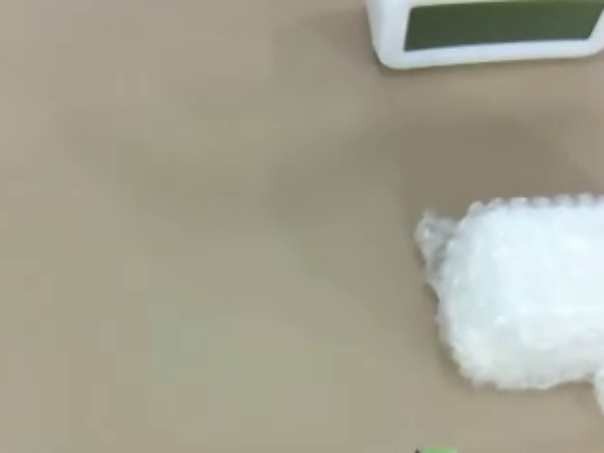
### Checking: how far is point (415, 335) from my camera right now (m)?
0.339

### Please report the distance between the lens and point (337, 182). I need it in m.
0.363

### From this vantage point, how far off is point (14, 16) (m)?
0.404

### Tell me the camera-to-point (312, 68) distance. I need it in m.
0.384

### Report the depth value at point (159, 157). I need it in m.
0.370

